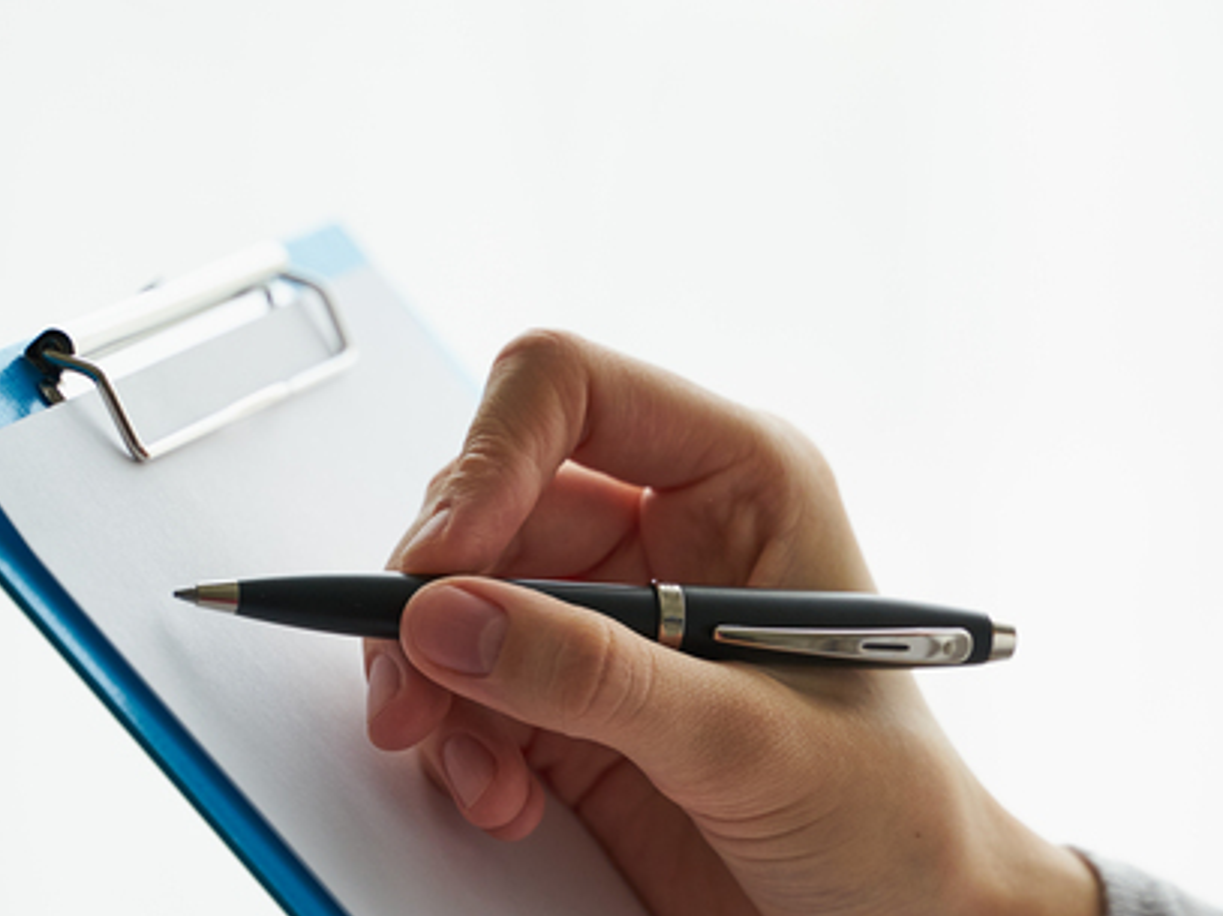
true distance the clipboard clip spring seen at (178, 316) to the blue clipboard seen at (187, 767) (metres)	0.11
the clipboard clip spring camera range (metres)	0.37
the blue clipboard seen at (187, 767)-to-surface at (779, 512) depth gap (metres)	0.12
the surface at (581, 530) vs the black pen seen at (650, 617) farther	surface at (581, 530)
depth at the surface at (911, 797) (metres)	0.40
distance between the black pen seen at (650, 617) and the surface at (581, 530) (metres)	0.08
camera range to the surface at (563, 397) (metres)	0.39
